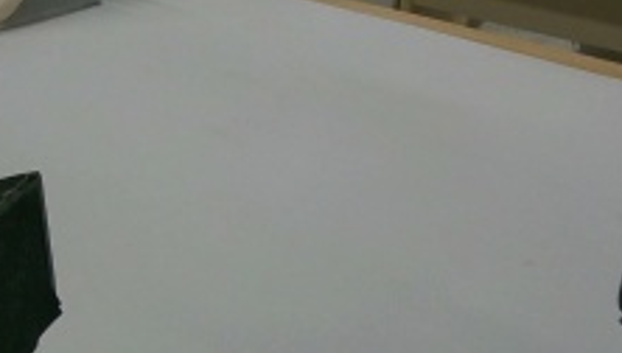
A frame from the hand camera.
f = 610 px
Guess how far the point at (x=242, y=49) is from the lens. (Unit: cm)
I'd say 39.5 cm.
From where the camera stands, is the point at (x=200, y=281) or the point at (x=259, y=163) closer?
the point at (x=200, y=281)
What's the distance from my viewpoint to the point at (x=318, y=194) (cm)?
I'd say 26.0 cm.
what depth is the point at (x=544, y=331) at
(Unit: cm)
Its depth is about 20.2 cm.
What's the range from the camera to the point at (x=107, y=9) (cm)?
That's 44.3 cm.
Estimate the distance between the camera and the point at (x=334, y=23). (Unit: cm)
Close to 44.7 cm.
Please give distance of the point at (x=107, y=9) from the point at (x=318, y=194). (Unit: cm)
Approximately 27.4 cm.
